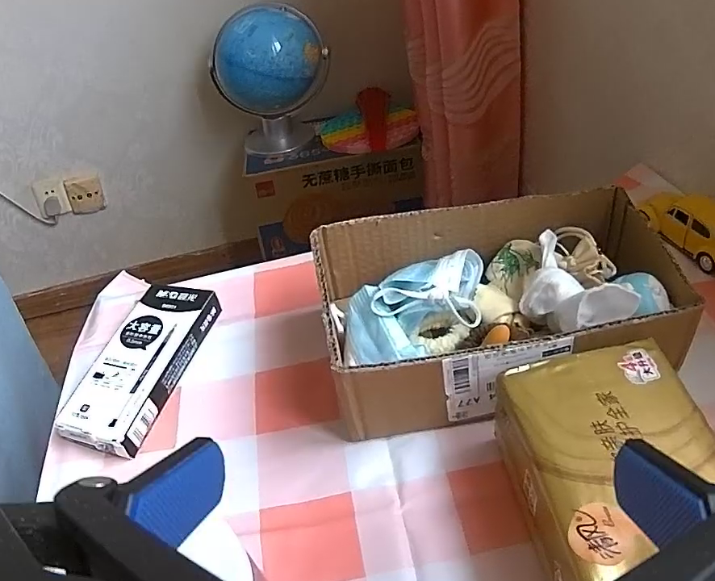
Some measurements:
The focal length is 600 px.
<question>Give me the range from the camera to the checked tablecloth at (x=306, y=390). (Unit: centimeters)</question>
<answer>Depth: 39.8 centimeters.</answer>
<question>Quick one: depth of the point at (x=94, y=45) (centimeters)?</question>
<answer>Maybe 107.9 centimeters.</answer>
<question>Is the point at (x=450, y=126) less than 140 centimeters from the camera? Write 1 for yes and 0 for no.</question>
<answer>1</answer>
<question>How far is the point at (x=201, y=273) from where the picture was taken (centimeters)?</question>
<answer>Roughly 141.8 centimeters from the viewpoint.</answer>
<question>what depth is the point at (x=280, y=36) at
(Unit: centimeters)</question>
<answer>Close to 97.5 centimeters.</answer>
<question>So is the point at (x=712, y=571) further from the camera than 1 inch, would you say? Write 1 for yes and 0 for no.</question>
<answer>1</answer>
